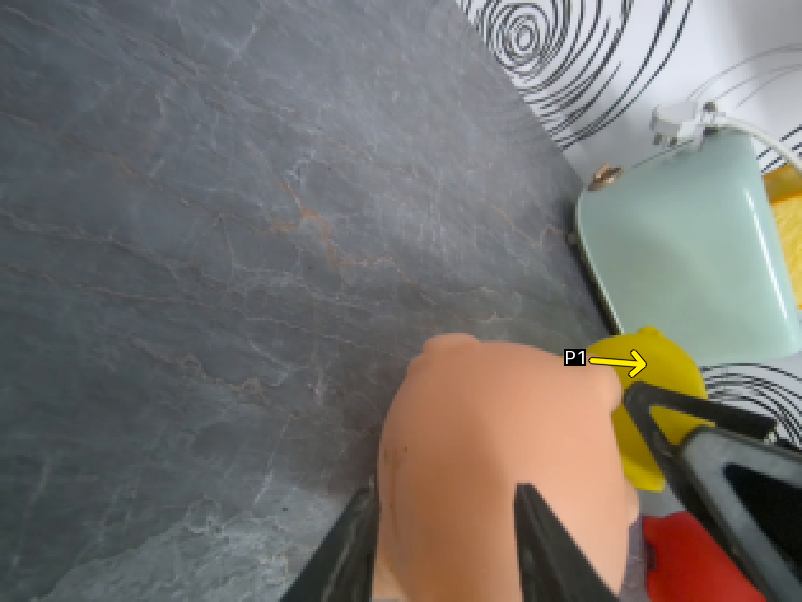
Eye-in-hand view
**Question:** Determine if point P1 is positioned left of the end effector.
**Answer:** nope

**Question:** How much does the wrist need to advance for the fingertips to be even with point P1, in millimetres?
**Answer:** Around 153 millimetres forward.

